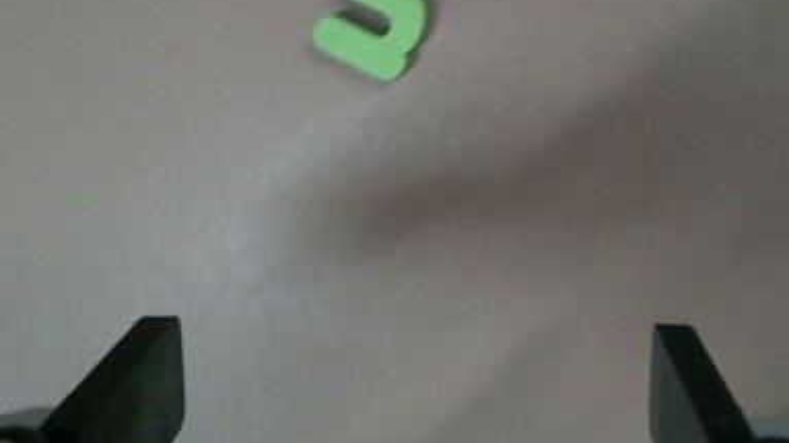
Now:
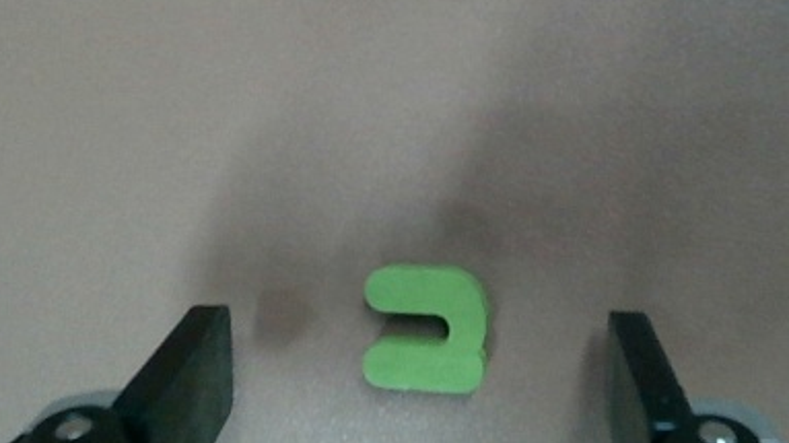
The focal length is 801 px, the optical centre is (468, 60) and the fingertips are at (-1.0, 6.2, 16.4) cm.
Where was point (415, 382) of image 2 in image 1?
[349, 58]
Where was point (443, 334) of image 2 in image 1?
[384, 31]
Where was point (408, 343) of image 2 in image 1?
[354, 28]
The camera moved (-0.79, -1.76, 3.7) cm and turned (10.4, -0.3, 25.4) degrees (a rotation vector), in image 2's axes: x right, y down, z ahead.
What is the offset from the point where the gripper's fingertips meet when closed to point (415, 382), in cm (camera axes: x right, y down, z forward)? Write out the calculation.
Same point in image 1: (349, 58)
Lens distortion: small
With the camera's turn undone = (349, 58) rotated by (-10.4, 0.3, -25.4) degrees = (394, 252)
Parallax in y = 252 − 382 = -130 px
Pixels from centre = 252 − 60 = 192 px
Depth = (focal length × move down − pixels from centre × move ahead) / parallax = (801 × (-1.76) − 192 × 3.7) / (-130) = (-1409.76 − 710.4) / (-130) = -2120.16 / (-130) = 16.3 cm
Right of the camera = (x − centre x) × depth / focal length = (415 − 468) × 16.3 / 801 = -1.1 cm
Down from the camera = (y − centre y) × depth / focal length = (382 − 60) × 16.3 / 801 = 6.6 cm
Offset = (right, down, depth) − fingertips = (-1.1, 6.6, 16.3) − (-1.0, 6.2, 16.4) = (-0.1, 0.4, -0.1) cm
Between the fingers? yes
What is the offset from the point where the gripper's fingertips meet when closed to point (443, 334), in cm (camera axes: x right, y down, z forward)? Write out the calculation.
Same point in image 1: (384, 31)
Lens distortion: small
With the camera's turn undone = (384, 31) rotated by (-10.4, 0.3, -25.4) degrees = (415, 211)
Parallax in y = 211 − 334 = -123 px
Pixels from centre = 211 − 60 = 151 px
Depth = (focal length × move down − pixels from centre × move ahead) / parallax = (801 × (-1.76) − 151 × 3.7) / (-123) = (-1409.76 − 558.7) / (-123) = -1968.46 / (-123) = 16.0 cm
Right of the camera = (x − centre x) × depth / focal length = (443 − 468) × 16.0 / 801 = -0.5 cm
Down from the camera = (y − centre y) × depth / focal length = (334 − 60) × 16.0 / 801 = 5.5 cm
Offset = (right, down, depth) − fingertips = (-0.5, 5.5, 16.0) − (-1.0, 6.2, 16.4) = (0.5, -0.7, -0.4) cm
Between the fingers? yes
